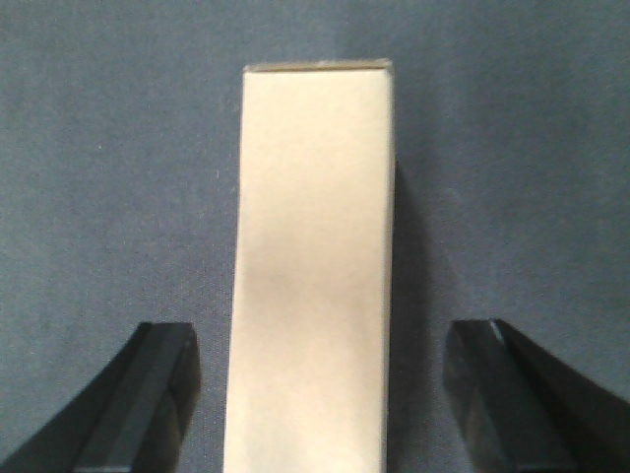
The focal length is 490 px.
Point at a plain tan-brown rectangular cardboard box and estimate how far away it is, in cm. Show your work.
Pixel: (307, 384)
Edge pixels: (236, 264), (389, 269)
Size in the image = sqrt((389 - 236)^2 + (269 - 264)^2) = 153 px
Physical size: about 5.0 cm
Distance from the camera = focal length * physical size / size in the image = 490 * 5.0 / 153 = 16.0 cm
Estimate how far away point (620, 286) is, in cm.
27.6
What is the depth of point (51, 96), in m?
0.378
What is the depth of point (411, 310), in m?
0.302
